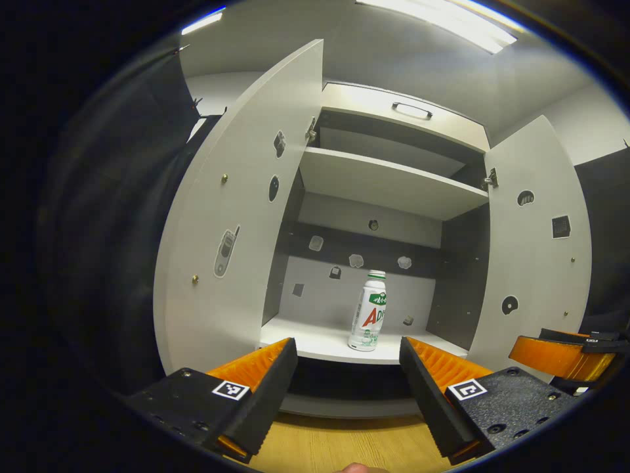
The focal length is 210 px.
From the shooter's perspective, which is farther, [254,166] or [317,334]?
[317,334]

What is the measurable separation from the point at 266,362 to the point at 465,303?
1.703 ft

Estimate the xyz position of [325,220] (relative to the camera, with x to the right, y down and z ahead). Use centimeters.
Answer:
(3.1, -5.7, 65.4)

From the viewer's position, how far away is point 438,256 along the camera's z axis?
2.009ft

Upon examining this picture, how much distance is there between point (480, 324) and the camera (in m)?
0.315

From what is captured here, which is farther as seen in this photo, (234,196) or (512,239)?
(512,239)

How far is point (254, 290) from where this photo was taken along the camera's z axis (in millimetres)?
298

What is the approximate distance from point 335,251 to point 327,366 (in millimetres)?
435

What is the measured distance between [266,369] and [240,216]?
17.3cm

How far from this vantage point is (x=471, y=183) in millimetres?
467

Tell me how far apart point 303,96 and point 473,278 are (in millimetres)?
592

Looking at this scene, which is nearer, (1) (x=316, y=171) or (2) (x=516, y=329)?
(2) (x=516, y=329)

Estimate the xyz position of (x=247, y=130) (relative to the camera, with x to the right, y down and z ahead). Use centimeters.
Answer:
(-7.3, -11.9, 18.0)

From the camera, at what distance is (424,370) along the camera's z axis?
8.3 cm

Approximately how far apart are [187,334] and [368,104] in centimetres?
61.6

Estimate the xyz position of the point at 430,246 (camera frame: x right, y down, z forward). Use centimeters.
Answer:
(38.2, 3.8, 62.0)

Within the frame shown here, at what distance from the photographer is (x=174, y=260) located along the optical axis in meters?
0.125

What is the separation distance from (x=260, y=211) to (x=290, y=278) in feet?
1.313

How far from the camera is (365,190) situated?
55.8 centimetres

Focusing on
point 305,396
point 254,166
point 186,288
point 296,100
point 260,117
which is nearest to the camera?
point 186,288

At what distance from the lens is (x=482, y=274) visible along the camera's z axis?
0.367 metres

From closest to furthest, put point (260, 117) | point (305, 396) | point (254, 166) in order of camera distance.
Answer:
point (260, 117), point (254, 166), point (305, 396)

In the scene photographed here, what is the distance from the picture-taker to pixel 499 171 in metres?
0.336
